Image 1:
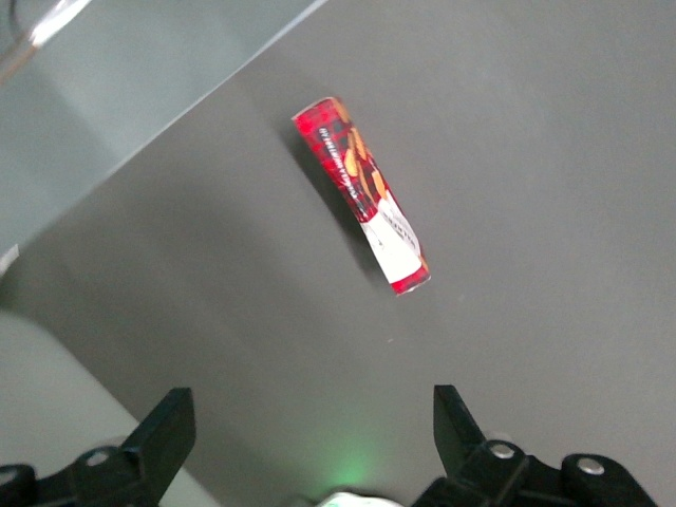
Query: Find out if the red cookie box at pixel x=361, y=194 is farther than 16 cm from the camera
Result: yes
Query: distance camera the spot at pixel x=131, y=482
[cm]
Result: 9.1
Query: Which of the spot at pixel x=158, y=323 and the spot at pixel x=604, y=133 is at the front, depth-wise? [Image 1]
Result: spot at pixel x=604, y=133
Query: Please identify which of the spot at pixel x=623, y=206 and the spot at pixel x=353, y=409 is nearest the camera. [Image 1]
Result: spot at pixel x=623, y=206
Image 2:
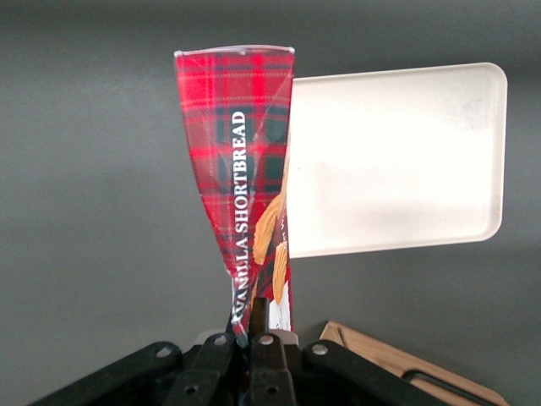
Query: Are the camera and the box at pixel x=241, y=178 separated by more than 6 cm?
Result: yes
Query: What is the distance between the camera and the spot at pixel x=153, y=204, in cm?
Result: 50.2
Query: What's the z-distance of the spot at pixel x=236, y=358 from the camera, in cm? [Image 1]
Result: 59.6
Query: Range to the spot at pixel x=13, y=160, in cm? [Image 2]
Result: 48.8
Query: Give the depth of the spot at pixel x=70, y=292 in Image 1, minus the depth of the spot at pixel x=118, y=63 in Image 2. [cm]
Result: 11.4
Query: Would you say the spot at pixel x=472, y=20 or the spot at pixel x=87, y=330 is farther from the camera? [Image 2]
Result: spot at pixel x=87, y=330
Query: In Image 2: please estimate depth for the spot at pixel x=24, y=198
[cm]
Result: 49.8
